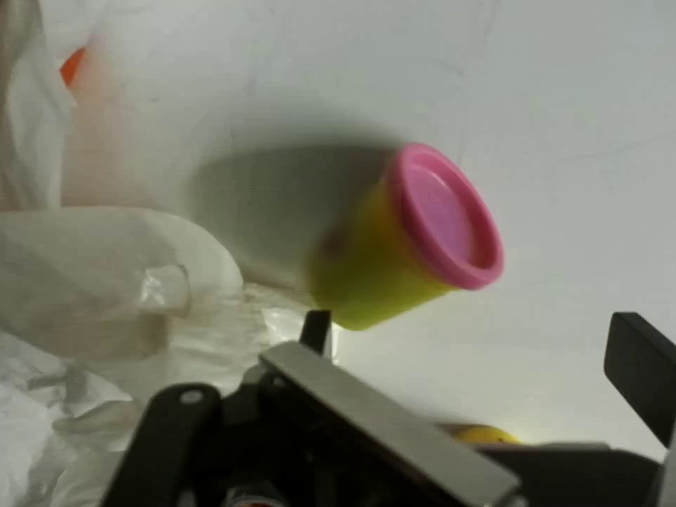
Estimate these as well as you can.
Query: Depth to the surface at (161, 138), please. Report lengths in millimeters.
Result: approximately 227 mm
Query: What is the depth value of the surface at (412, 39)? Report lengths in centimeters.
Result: approximately 18.3 cm
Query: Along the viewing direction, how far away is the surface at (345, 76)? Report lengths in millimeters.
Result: approximately 196 mm
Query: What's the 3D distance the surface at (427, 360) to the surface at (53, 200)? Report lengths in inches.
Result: approximately 6.3 in
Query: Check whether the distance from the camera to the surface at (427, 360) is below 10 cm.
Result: no
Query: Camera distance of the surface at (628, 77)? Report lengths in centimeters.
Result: approximately 16.7 cm
